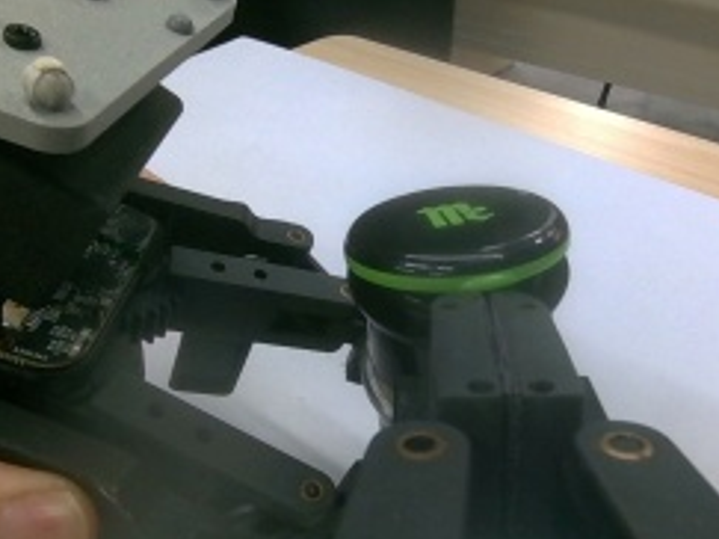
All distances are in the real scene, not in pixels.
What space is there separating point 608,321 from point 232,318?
15.8cm

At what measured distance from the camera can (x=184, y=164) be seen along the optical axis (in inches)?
14.76

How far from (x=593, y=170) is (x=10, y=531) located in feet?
1.040

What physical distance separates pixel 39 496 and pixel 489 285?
80 mm

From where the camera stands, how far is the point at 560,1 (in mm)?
1420

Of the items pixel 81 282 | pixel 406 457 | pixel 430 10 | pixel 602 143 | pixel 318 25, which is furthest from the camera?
pixel 430 10

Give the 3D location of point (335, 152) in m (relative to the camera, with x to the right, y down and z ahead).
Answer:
(-0.012, -0.066, 0.373)

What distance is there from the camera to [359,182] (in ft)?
1.136

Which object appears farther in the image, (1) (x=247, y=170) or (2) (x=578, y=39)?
(2) (x=578, y=39)

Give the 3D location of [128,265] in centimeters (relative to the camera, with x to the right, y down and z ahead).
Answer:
(-4.2, -0.1, 12.4)

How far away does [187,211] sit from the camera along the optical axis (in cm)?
15.8

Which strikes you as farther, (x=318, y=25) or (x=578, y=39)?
(x=578, y=39)

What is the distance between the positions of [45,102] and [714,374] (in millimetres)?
225

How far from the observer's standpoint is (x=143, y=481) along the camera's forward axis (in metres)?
0.094

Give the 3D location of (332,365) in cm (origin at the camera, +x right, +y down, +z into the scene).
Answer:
(-0.9, 3.6, 24.3)

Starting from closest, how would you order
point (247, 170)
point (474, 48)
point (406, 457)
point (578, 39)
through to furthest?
1. point (406, 457)
2. point (247, 170)
3. point (578, 39)
4. point (474, 48)

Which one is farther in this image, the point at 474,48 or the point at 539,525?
the point at 474,48

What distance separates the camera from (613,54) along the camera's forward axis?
4.600 feet

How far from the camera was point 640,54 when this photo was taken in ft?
4.473

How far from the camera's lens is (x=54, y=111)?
8.5 centimetres

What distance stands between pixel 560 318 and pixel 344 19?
0.959 metres

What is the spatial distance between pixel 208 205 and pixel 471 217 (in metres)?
0.068

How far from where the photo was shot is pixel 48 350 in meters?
0.099
